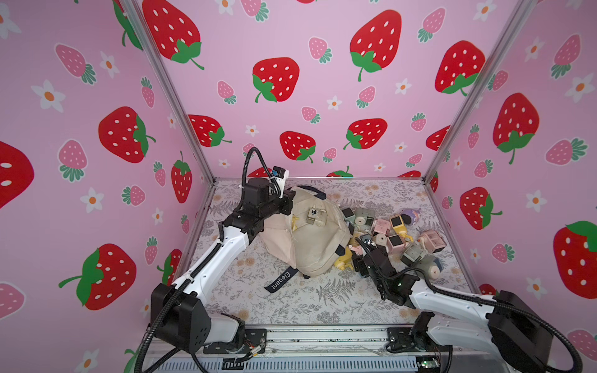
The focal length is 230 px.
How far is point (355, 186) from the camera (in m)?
1.211
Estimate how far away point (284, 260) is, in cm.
85.8
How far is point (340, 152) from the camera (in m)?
1.153
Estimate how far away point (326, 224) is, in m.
1.020
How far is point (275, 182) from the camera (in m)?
0.663
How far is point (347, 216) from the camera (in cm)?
98.9
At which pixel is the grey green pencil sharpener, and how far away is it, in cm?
(364, 218), 100.6 cm
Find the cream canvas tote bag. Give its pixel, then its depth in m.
(308, 235), 1.036 m
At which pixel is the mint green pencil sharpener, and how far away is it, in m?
(349, 214), 0.995 m
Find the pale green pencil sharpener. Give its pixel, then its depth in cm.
(415, 250), 90.7 cm
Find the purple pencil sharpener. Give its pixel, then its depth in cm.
(410, 216), 100.0 cm
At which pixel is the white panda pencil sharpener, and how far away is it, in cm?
(316, 216), 101.3 cm
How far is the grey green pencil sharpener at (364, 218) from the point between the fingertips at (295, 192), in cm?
37.9
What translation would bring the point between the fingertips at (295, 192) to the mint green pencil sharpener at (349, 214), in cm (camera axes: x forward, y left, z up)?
20.1, -22.4, -9.0
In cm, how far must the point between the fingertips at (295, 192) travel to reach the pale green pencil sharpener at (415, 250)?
53.7
